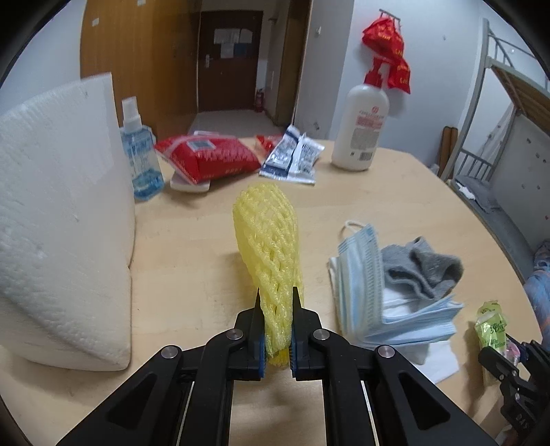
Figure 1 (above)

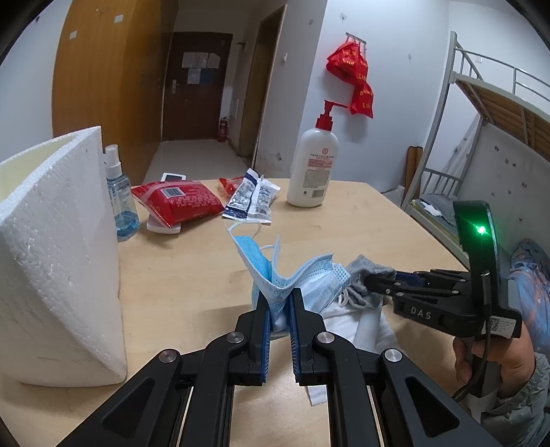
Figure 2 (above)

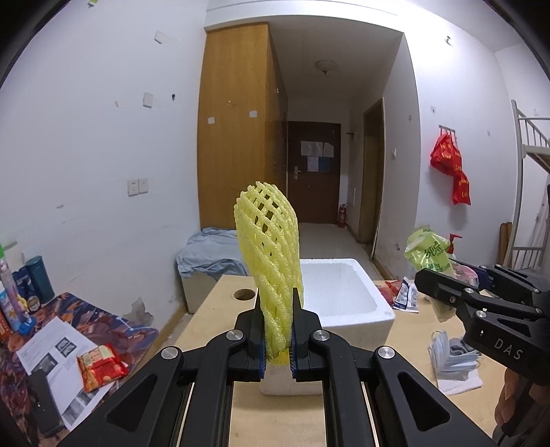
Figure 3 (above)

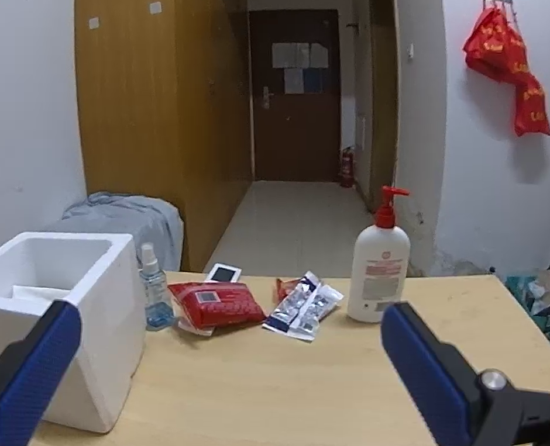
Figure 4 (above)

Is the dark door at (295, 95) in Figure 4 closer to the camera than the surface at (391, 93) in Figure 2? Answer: No
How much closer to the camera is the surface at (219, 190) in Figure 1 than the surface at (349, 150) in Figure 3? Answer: 336.9 centimetres
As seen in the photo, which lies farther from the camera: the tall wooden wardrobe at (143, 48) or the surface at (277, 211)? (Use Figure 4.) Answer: The surface at (277, 211)
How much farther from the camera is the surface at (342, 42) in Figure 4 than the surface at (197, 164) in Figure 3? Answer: 205.0 centimetres
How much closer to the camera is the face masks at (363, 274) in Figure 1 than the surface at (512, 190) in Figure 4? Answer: 138.9 centimetres
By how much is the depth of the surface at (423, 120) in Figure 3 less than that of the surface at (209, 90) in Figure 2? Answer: 199.6 centimetres
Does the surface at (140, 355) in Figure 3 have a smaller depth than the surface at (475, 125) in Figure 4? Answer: Yes
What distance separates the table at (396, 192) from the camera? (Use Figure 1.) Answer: Approximately 29.9 centimetres
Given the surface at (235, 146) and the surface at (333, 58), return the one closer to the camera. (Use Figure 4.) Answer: The surface at (235, 146)
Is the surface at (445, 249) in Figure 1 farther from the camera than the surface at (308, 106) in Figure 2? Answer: No
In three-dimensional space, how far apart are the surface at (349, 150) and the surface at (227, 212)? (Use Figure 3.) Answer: Approximately 298.2 centimetres
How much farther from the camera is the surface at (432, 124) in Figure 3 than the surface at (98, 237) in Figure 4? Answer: 80.7 centimetres
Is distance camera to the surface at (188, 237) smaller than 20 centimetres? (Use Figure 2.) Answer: No
